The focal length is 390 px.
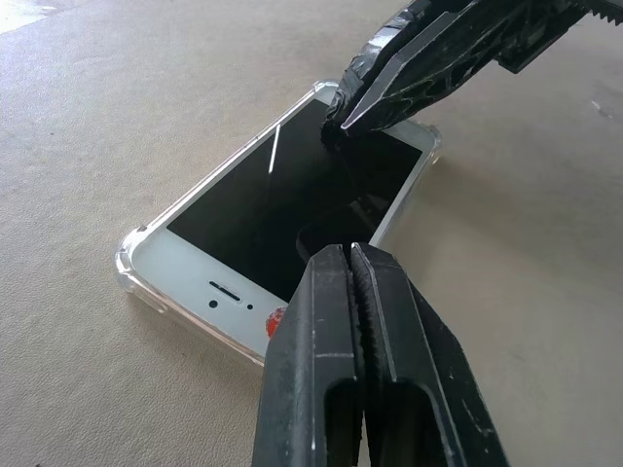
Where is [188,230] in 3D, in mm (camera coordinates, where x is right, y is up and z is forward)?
(-36, 1, 113)

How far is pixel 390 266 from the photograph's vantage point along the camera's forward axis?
77 mm

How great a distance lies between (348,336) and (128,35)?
0.615 feet

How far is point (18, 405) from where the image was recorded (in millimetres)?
83

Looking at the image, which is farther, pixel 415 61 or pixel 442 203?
pixel 442 203

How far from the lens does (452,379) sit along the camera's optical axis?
58 mm

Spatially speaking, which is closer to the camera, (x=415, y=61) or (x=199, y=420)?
(x=199, y=420)

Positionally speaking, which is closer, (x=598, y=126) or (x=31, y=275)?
(x=31, y=275)

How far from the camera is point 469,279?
0.130 metres

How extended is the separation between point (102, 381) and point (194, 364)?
21mm

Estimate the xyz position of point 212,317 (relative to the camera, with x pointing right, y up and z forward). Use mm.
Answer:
(-25, -21, 99)

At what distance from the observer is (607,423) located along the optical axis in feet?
0.346

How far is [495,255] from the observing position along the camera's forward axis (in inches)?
5.49

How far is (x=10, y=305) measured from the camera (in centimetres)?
9.6

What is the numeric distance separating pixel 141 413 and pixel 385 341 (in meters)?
0.062

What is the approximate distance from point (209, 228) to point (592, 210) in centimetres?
16.3

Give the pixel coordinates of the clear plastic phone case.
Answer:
(129,264)

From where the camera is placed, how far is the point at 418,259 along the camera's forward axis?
5.17 inches
